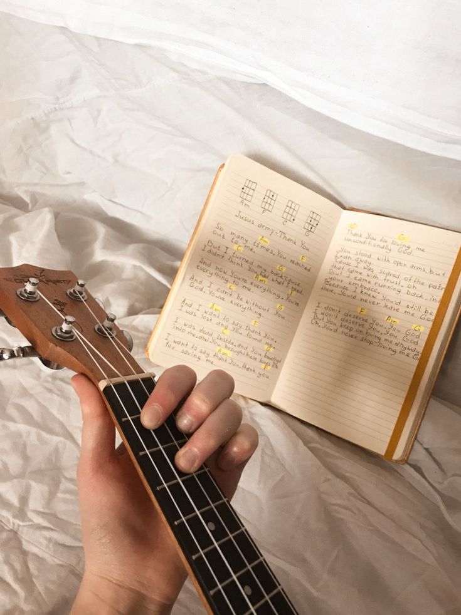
**Does the notebook page at pixel (245, 277) have a width larger than 30 cm?**
No.

**Quick question, how long is the notebook page at pixel (245, 277)?**
Approximately 19.5 cm.

